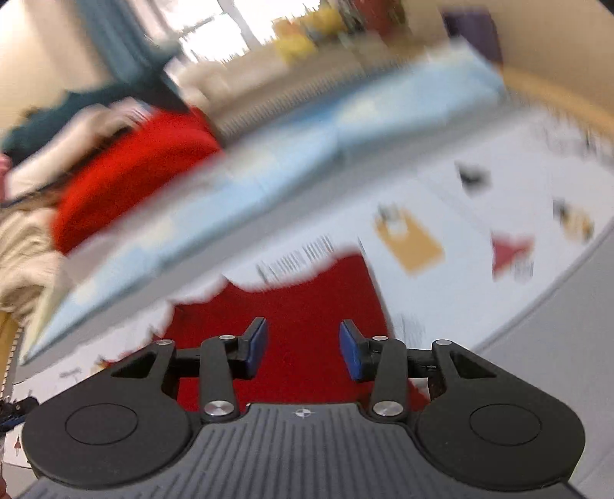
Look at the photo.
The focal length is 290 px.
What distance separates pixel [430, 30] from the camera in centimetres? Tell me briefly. About 86.8 centimetres.
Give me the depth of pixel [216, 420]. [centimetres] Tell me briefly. Pixel [216, 420] sits about 5.4 centimetres away.
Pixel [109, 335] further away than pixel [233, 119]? no
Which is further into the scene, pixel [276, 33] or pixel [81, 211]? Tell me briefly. That would be pixel [276, 33].
